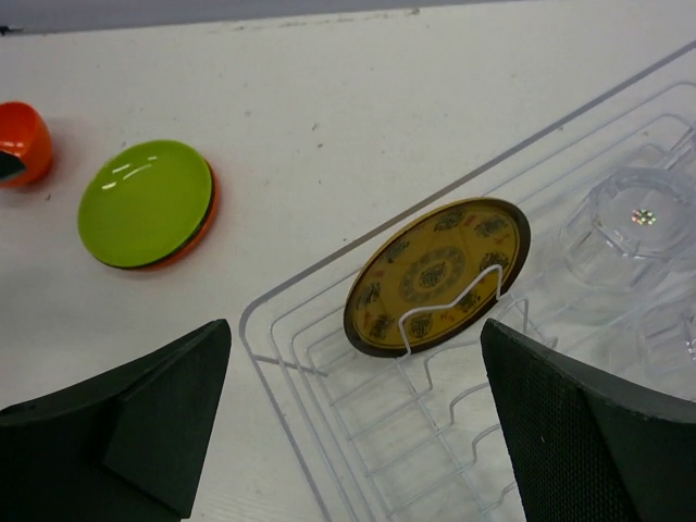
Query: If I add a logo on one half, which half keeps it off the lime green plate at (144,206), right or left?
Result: right
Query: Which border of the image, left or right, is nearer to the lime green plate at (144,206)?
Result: left
